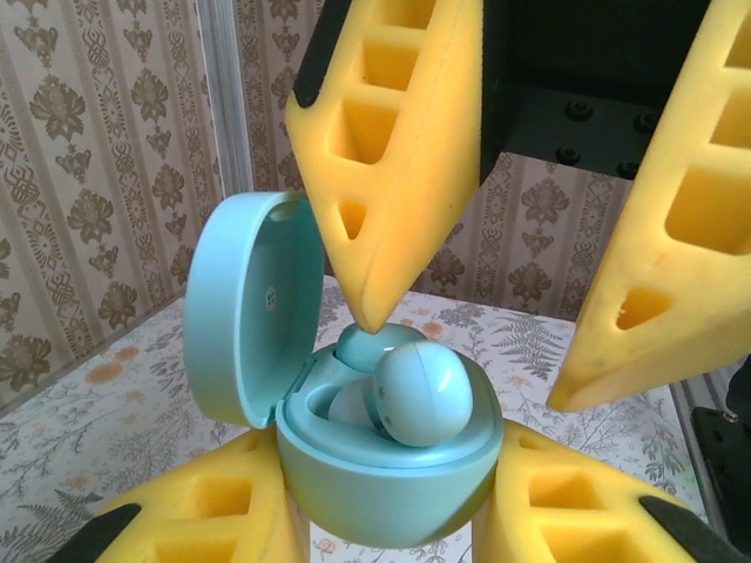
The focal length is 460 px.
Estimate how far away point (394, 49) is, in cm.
7.4
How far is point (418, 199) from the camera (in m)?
0.079
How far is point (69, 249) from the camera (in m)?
0.580
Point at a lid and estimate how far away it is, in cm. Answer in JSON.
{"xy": [266, 327], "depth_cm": 8.4}
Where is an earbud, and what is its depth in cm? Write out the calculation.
Pixel: (415, 395)
Edge pixels: (391, 436), (424, 340)
Apparent size = sqrt((424 - 391)**2 + (436 - 340)**2) = 102 px
Actual size ~ 1.4 cm
Depth = focal length * actual size / apparent size = 460 * 1.4 / 102 = 6.3 cm
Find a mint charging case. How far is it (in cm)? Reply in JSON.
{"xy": [377, 492], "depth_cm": 6.3}
